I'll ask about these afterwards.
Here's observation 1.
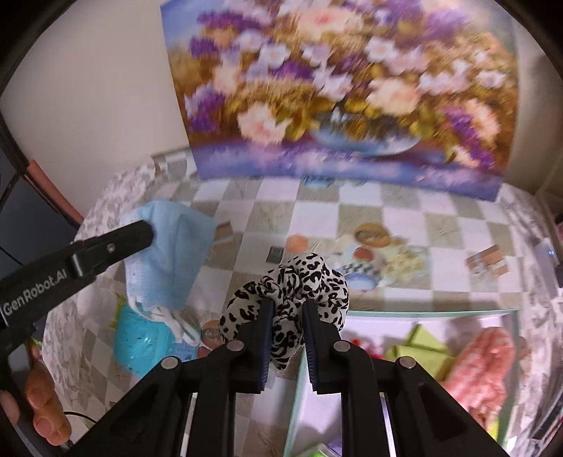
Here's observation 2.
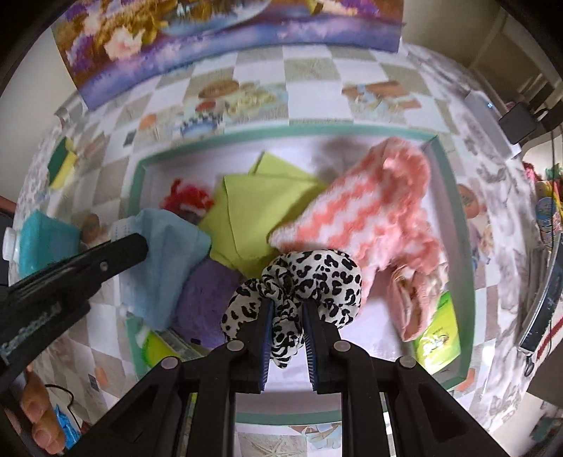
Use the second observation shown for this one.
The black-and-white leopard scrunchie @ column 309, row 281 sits 12 cm from the camera.
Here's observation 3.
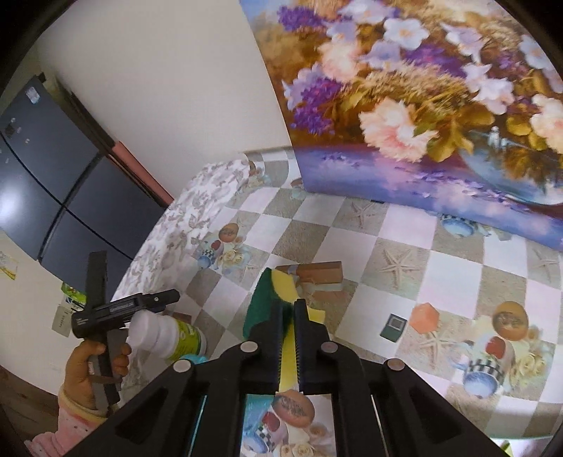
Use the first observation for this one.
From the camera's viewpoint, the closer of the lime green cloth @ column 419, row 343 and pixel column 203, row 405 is pixel column 203, row 405.
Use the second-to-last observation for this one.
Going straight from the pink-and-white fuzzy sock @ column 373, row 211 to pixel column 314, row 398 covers 15 cm.
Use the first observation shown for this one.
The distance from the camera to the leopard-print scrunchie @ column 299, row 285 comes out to 12 cm.
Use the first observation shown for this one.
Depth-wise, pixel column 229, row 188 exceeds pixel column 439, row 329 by 18 cm.
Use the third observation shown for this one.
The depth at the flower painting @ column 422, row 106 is 15 cm.
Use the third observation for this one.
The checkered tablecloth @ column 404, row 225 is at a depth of 23 cm.
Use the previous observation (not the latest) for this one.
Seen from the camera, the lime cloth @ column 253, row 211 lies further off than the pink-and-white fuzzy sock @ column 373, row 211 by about 2 cm.
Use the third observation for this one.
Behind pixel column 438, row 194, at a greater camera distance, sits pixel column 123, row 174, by 87 cm.
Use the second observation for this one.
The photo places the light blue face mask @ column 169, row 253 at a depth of 13 cm.
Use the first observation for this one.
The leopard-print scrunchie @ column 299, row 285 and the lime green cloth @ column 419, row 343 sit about 18 cm from each other.
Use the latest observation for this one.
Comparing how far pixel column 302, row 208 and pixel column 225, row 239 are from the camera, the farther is pixel column 225, row 239.
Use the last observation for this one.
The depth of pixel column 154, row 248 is 52 cm.
